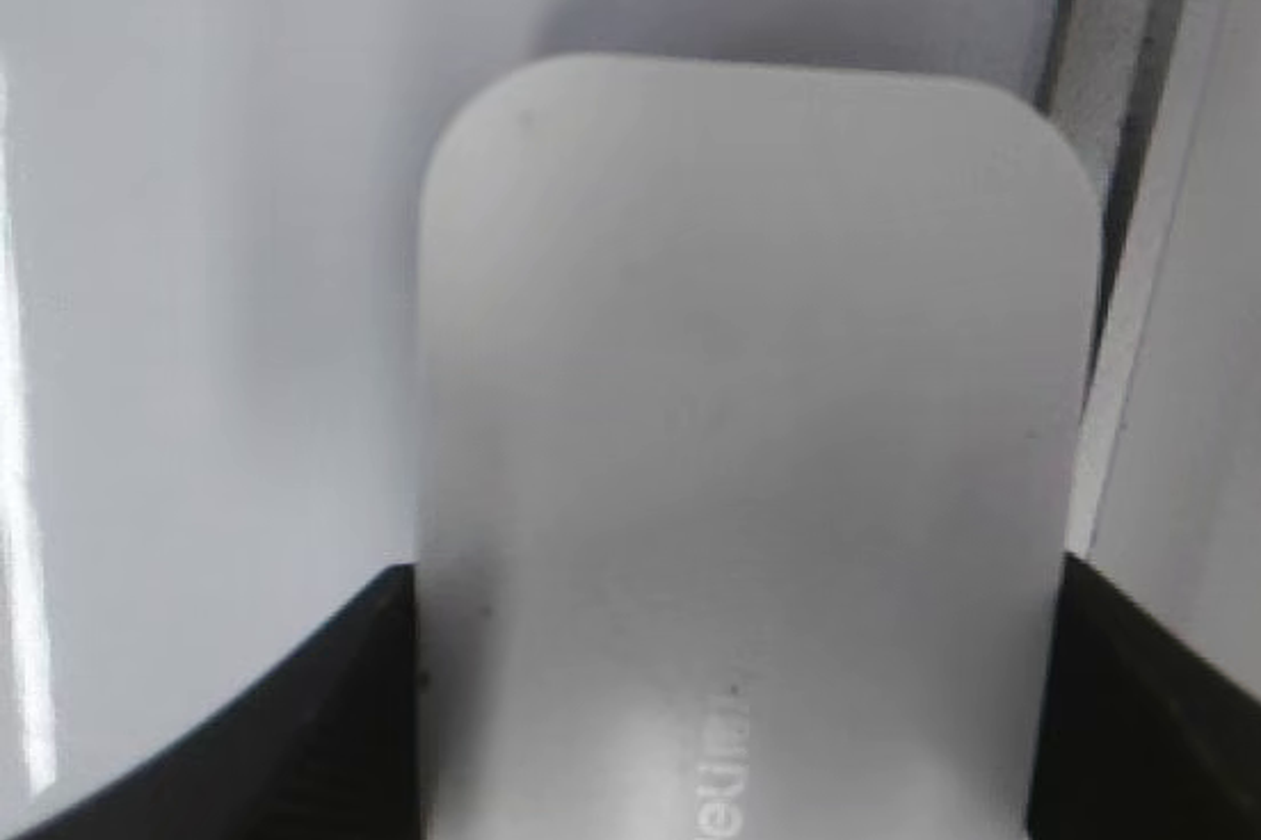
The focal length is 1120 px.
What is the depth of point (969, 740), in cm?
10.4
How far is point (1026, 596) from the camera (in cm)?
10.4
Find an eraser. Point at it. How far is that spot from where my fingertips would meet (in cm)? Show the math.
Where the fingertips would meet: at (725, 631), depth ≈ 12.1 cm
Eraser: at (743, 510), depth ≈ 10.0 cm
Forward = object depth - fingertip depth = 10.0 - 12.1 = -2.1 cm
Right of the fingertips ≈ 0.2 cm
Down from the fingertips ≈ -1.5 cm
Straight-line distance = sqrt(forward^2 + right^2 + down^2) = sqrt((-2.1)^2 + 0.2^2 + (-1.5)^2) = 2.6 cm
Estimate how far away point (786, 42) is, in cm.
13.2
